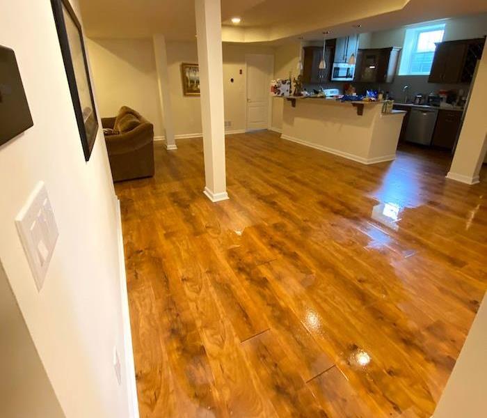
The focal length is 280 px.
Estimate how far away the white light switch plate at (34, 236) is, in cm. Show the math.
Edge pixels: (42, 182), (38, 290)
Physical size ≈ 17.6 cm
Apparent size = √((42 - 38)² + (290 - 182)²) = 108 px
Distance = focal length · physical size / apparent size = 280 · 17.6 / 108 = 45.6 cm
